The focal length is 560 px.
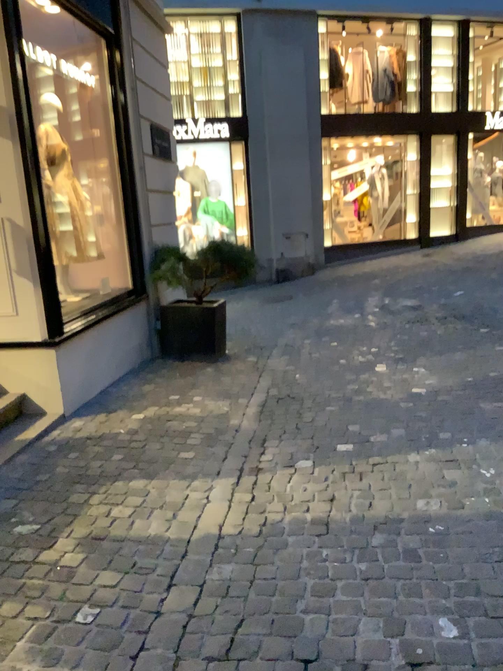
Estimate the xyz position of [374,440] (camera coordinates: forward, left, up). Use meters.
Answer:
(3.36, -0.75, -0.67)

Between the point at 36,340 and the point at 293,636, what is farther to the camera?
the point at 36,340

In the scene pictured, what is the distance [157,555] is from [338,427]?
1.65m

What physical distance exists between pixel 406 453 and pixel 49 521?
1.88m

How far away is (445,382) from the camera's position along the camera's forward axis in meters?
4.23

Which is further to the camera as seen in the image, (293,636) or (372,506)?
(372,506)

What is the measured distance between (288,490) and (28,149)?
2.83 meters

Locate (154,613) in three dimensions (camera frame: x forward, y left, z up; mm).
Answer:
(2008, 344, -1024)

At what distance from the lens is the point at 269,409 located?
419 cm

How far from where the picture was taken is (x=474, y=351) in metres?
4.95

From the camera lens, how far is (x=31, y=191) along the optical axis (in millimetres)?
3855

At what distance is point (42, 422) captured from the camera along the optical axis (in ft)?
13.0

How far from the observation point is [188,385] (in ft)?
15.9

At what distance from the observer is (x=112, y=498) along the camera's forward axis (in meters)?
2.85

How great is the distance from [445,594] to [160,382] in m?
3.36

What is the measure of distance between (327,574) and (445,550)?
47cm

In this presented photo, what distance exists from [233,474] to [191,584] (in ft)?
3.27

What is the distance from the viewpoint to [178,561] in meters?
2.31

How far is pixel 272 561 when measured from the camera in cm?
226

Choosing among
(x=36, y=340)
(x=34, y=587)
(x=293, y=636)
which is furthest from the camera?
(x=36, y=340)

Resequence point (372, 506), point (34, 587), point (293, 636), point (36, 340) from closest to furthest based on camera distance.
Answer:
1. point (293, 636)
2. point (34, 587)
3. point (372, 506)
4. point (36, 340)

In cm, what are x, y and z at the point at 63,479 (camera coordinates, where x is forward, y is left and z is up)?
(307, 103, -83)
